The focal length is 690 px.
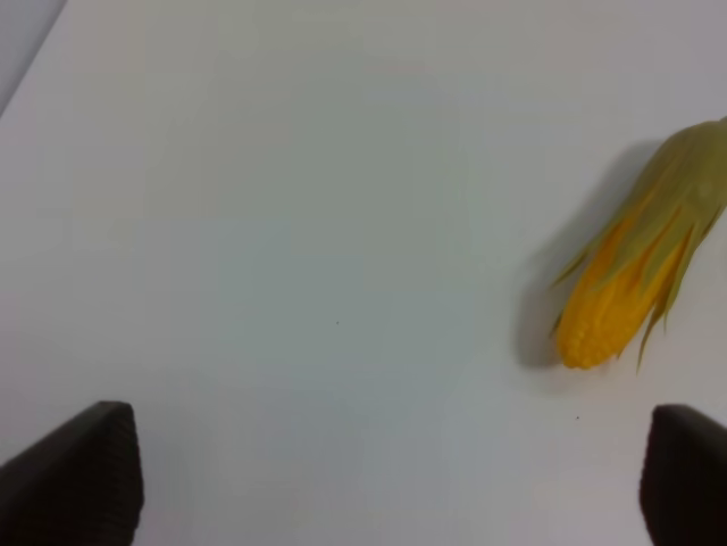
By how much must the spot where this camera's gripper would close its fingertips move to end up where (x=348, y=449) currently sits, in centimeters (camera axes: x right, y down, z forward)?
(-1.4, 6.0, 23.5)

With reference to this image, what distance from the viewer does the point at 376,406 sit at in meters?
0.37

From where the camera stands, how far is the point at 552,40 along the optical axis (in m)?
0.49

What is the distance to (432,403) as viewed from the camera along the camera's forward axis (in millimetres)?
374

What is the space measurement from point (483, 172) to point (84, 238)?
0.825ft

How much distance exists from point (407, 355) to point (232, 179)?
164 mm

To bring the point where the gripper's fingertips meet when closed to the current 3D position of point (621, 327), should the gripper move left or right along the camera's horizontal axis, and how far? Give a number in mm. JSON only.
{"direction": "right", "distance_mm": 124}

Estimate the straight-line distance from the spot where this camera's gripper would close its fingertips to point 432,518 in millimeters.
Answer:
238

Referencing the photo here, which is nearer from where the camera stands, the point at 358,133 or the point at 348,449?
the point at 348,449

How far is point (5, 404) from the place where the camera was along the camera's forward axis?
1.195ft

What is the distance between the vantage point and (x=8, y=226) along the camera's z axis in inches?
16.67

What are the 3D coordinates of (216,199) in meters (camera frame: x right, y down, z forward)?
(-0.097, -0.049, 0.437)

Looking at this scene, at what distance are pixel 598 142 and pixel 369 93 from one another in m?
0.15

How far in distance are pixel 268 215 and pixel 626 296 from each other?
8.48 inches

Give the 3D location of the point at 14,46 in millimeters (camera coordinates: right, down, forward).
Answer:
(-248, -161, 484)

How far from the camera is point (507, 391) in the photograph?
379 mm

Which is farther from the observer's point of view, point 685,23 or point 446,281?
point 685,23

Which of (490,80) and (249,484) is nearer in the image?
(249,484)

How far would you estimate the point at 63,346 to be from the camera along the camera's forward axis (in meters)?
0.38

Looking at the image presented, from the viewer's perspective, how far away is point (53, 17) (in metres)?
0.51

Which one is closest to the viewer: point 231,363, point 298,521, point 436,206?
point 298,521

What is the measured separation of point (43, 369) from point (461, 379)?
227 millimetres

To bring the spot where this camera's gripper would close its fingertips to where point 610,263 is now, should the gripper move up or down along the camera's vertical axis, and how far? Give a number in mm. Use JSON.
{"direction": "up", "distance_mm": 37}

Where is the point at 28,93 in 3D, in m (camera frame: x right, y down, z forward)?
(-0.233, -0.125, 0.477)

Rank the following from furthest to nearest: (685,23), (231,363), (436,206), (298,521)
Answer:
1. (685,23)
2. (436,206)
3. (231,363)
4. (298,521)

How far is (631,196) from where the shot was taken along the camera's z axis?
39.7 cm

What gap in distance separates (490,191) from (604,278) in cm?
11.3
